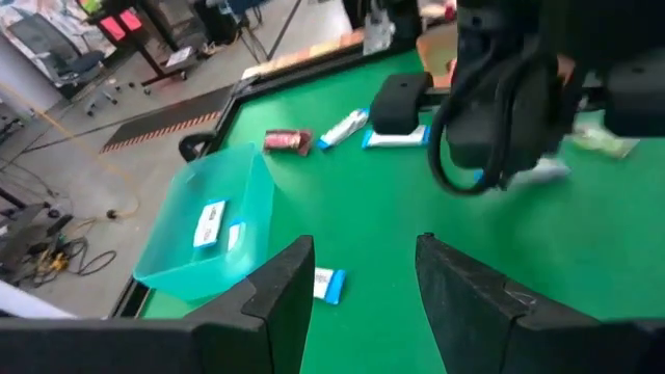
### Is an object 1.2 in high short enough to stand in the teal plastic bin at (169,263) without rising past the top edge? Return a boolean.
True

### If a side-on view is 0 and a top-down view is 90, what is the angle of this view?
42 deg

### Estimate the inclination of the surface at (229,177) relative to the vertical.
17 deg

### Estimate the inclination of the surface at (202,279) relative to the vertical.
5 deg

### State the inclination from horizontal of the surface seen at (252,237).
83 deg

